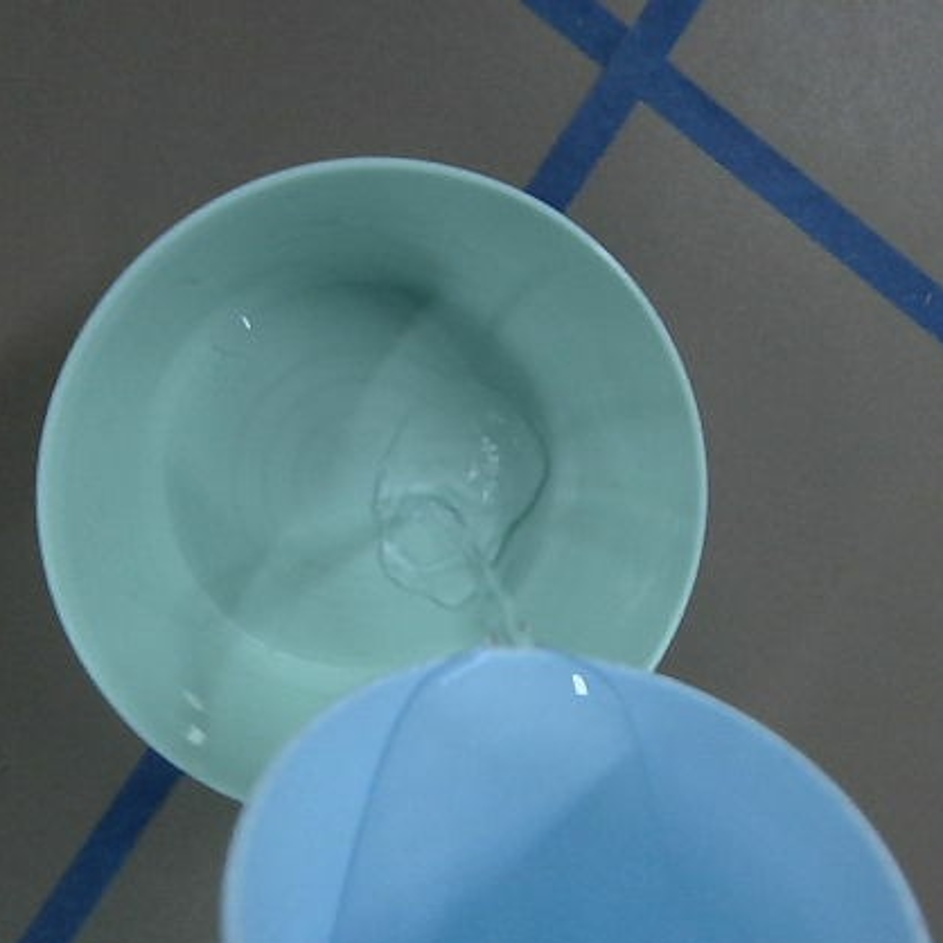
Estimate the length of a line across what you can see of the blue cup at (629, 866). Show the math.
Real size ≈ 8.3 cm
Endpoints: (228, 866), (896, 866)
Size in pixels = 896 − 228 = 668 px
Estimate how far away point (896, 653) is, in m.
0.256
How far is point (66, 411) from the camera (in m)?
0.176
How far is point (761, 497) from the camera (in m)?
0.244
